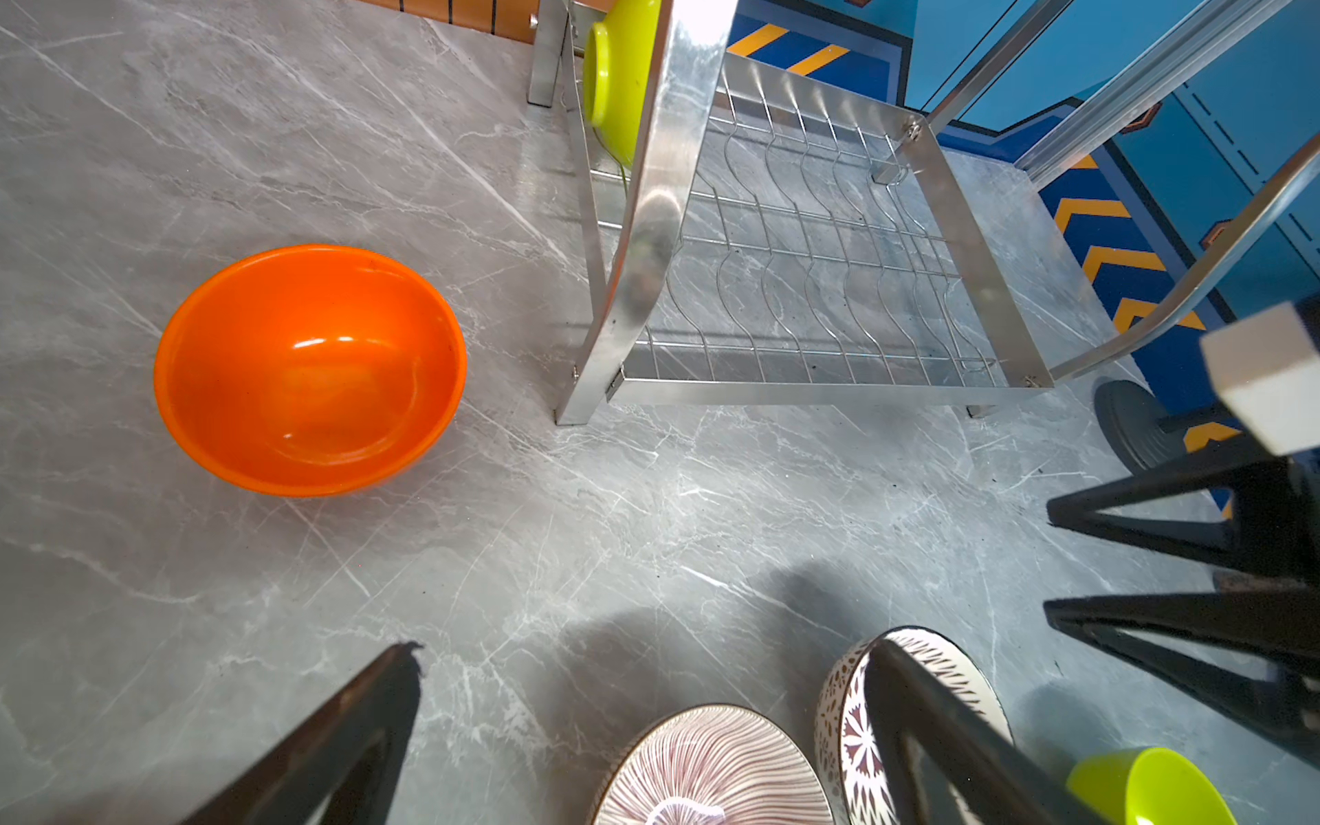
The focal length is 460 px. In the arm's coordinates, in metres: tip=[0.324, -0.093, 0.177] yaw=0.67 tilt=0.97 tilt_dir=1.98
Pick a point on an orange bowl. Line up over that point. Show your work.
Orange bowl: pixel (313, 353)
Where the gripper would land: (534, 653)
Error right in the picture: about -0.121 m
Error up in the picture: about 0.123 m
Picture right, in the arm's axes = (cos(yaw), sin(yaw)) = (cos(0.67), sin(0.67)) = (0.784, 0.621)
Picture up, in the arm's axes = (-sin(yaw), cos(yaw)) = (-0.621, 0.784)
Move = error right * picture right + error up * picture up = -0.121 * (0.784, 0.621) + 0.123 * (-0.621, 0.784) = (-0.171, 0.021) m
Target = tip + move = (0.324, -0.093) + (-0.171, 0.021) = (0.153, -0.072) m
Distance to move = sqrt((-0.171)^2 + 0.021^2) = 0.172 m
Lined up already (within 0.02 m)? 0.172 >= 0.02, so no
